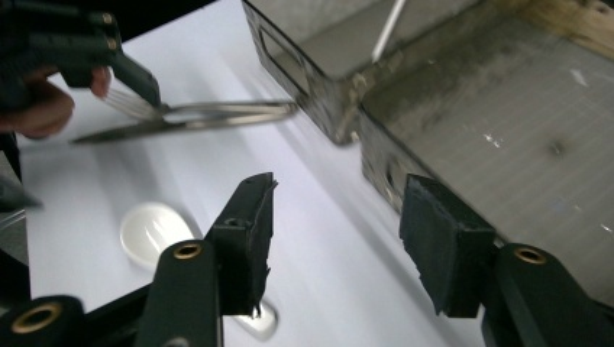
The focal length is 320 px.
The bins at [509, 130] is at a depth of 24.9 cm.
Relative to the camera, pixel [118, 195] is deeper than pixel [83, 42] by 7.4 cm.
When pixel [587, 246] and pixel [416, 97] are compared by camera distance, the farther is pixel [416, 97].
